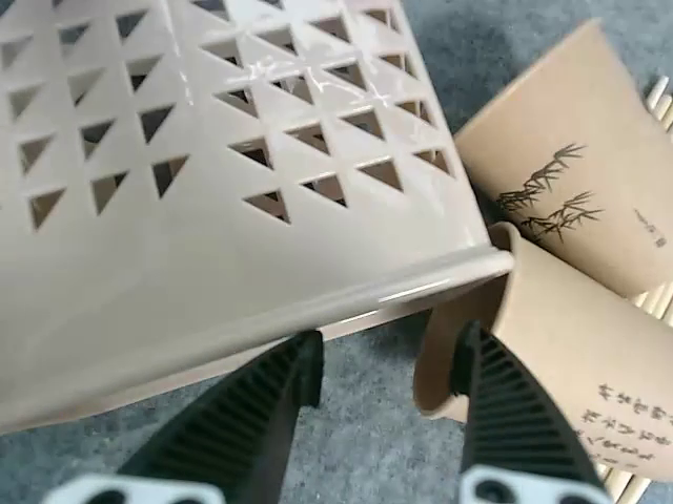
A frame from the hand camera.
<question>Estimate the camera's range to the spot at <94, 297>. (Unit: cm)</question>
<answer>14.5</answer>
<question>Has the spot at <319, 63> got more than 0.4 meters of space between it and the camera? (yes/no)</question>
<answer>No</answer>
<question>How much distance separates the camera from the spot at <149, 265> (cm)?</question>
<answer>14.7</answer>
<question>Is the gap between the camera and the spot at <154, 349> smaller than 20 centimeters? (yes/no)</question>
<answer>Yes</answer>
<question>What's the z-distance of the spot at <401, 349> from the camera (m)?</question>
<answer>0.224</answer>
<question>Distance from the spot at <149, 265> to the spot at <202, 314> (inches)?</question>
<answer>0.9</answer>
